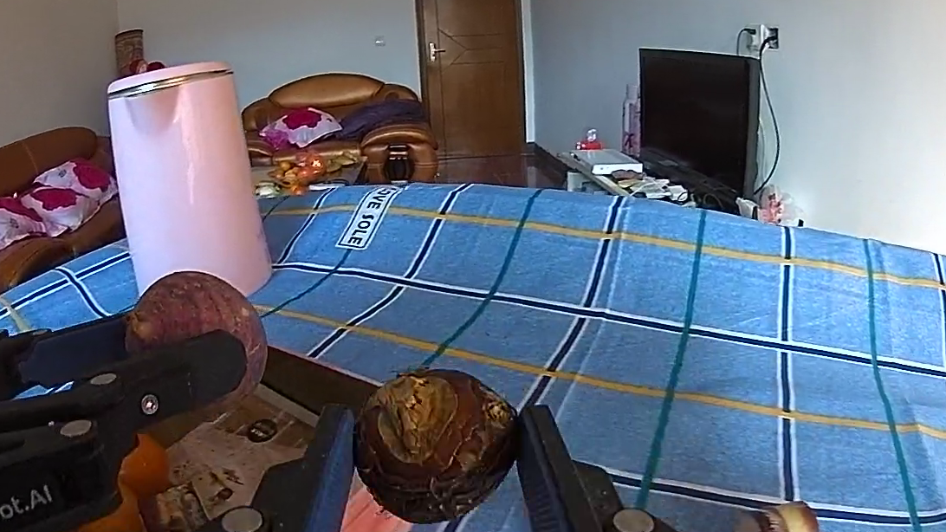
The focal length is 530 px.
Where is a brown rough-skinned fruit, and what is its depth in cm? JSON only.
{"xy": [437, 437], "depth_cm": 11.0}
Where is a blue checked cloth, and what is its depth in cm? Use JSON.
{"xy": [730, 364], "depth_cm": 31.6}
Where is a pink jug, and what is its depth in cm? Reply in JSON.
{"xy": [191, 215], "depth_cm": 42.0}
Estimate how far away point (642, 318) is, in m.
0.371
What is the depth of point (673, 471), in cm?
24.0
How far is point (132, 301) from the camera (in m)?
0.471
